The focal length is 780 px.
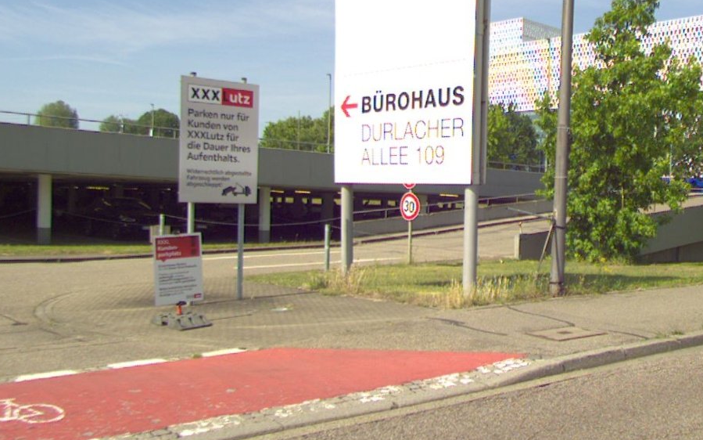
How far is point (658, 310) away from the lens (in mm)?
10214

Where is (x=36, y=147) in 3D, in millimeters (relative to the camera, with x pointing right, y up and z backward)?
(-9055, 2030, -23640)

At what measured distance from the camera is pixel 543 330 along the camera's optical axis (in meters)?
8.72

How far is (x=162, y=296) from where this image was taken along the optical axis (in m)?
9.46

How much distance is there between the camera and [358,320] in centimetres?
971

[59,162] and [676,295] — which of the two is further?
[59,162]

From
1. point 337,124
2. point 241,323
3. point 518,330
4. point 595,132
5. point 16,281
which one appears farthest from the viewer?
point 595,132

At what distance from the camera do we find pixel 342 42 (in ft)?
41.6

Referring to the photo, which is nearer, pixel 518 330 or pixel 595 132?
pixel 518 330

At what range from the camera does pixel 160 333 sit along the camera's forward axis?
9165 millimetres

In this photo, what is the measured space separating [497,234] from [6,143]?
15731mm

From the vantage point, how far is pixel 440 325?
29.6 feet

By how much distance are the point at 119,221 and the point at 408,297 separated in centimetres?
2065

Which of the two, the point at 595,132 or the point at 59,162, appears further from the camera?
the point at 59,162

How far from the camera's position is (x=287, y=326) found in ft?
31.0

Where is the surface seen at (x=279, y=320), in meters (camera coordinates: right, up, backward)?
(-0.87, -1.20, -9.82)

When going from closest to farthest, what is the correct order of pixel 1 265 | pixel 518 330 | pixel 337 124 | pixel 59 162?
1. pixel 518 330
2. pixel 337 124
3. pixel 1 265
4. pixel 59 162

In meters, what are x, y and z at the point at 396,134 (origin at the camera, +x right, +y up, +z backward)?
(0.71, 1.26, -11.77)

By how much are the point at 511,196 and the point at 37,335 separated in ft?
97.0

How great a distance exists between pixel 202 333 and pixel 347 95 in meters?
5.00

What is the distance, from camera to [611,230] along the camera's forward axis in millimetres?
18744

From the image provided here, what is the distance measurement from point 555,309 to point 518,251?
10472mm

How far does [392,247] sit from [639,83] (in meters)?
10.2
